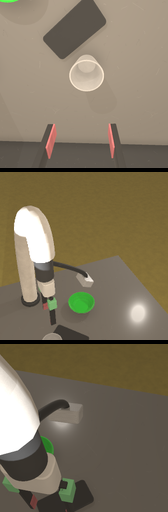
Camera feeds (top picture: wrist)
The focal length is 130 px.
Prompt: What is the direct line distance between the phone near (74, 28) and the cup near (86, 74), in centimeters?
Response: 12.1cm

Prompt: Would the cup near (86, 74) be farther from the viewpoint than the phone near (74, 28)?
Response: Yes

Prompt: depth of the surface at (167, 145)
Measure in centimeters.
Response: 52.3cm

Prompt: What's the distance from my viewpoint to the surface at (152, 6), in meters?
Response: 0.294m

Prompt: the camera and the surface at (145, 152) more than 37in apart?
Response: No

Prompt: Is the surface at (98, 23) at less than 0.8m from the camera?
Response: Yes

